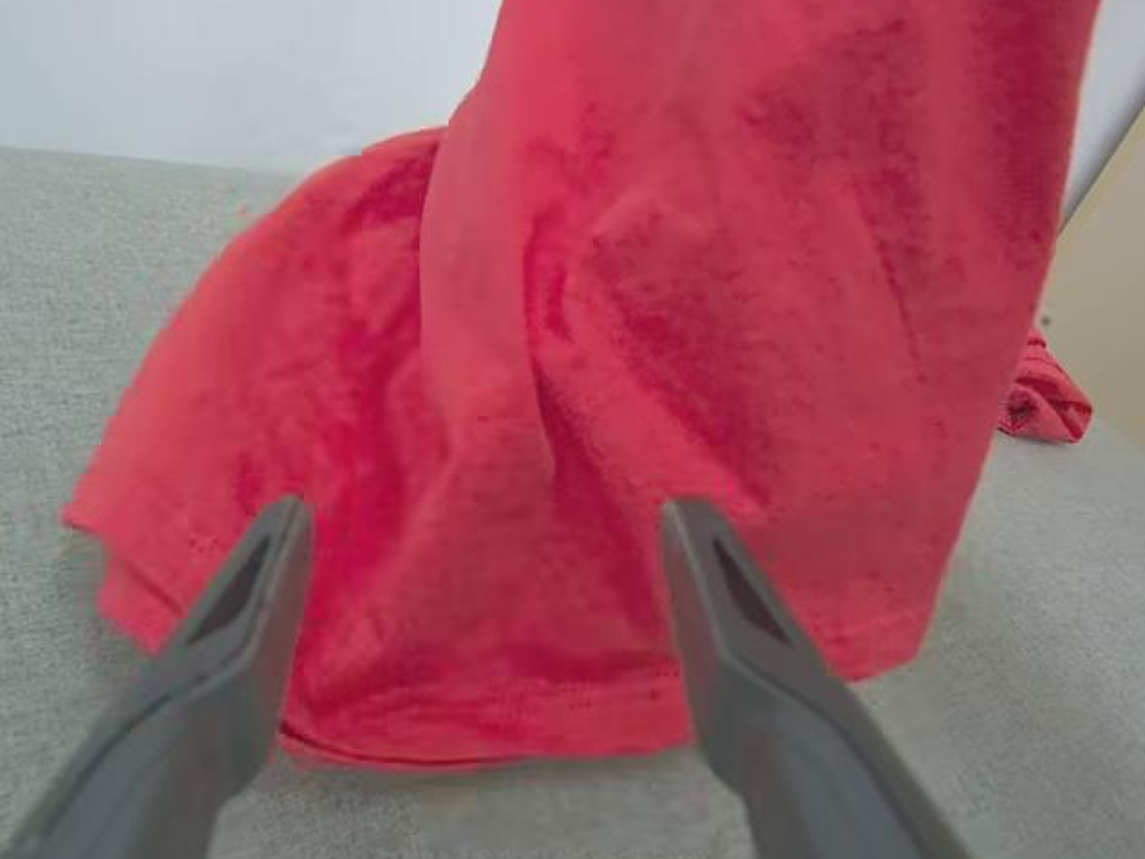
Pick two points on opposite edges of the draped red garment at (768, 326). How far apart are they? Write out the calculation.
True size ≈ 14.4 cm
Edges: (467, 97), (975, 484)
Size in the image = √((975 − 467)² + (484 − 97)²) = 639 px
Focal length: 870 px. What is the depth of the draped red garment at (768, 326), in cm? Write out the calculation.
Distance from the camera = focal length × true size ÷ size in the image = 870 × 14.4 ÷ 639 = 19.6 cm
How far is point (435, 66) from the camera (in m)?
0.577
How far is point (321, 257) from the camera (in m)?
0.209
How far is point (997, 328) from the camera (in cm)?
18.4
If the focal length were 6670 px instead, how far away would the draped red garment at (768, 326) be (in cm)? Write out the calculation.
Distance from the camera = focal length × true size ÷ size in the image = 6670 × 14.4 ÷ 639 = 150.3 cm
